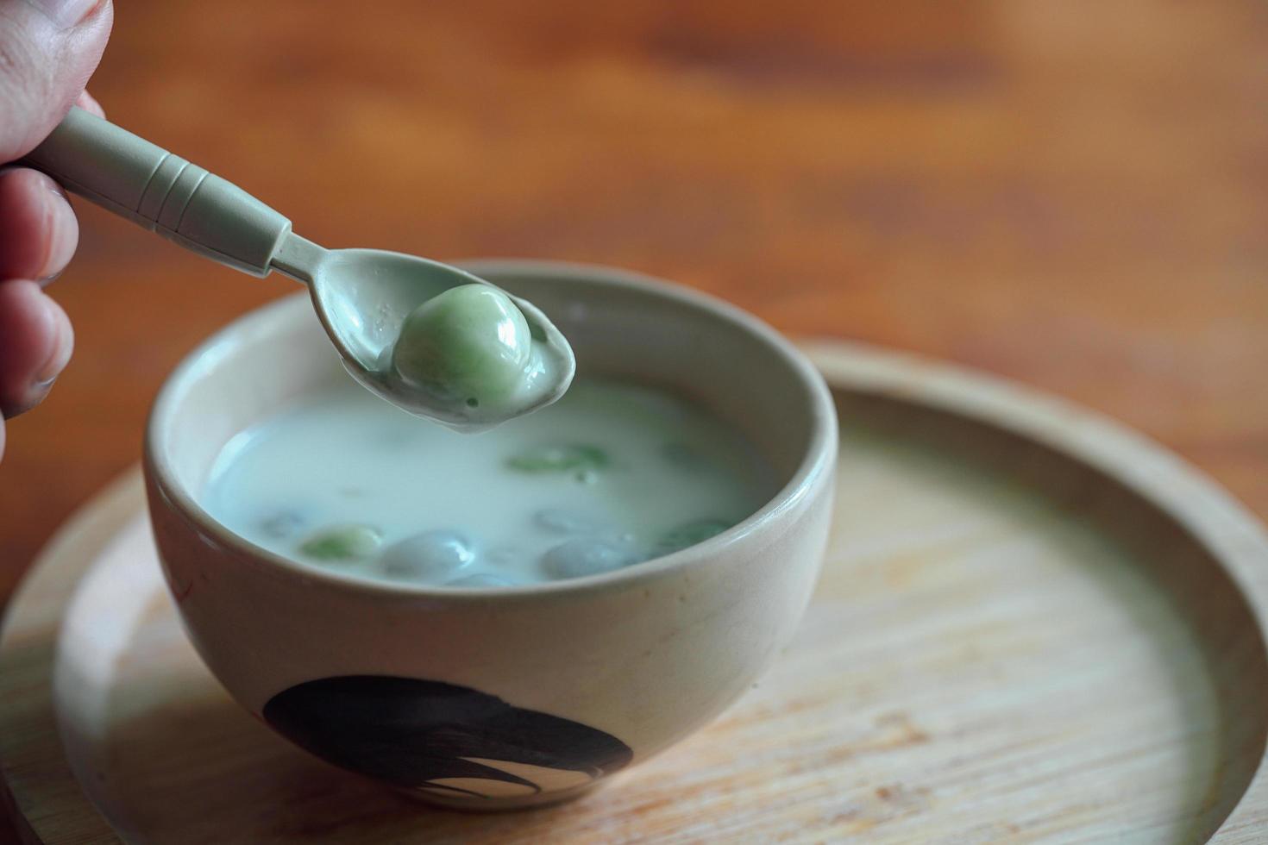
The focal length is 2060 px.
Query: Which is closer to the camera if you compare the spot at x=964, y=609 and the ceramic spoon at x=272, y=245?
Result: the ceramic spoon at x=272, y=245
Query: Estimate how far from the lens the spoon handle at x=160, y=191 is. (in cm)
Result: approx. 29.5 cm
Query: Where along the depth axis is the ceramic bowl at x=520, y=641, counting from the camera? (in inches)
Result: approx. 10.9 in
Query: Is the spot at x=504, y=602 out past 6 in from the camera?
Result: yes
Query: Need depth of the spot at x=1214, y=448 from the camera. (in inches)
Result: approx. 17.2 in
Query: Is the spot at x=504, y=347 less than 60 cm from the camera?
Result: yes
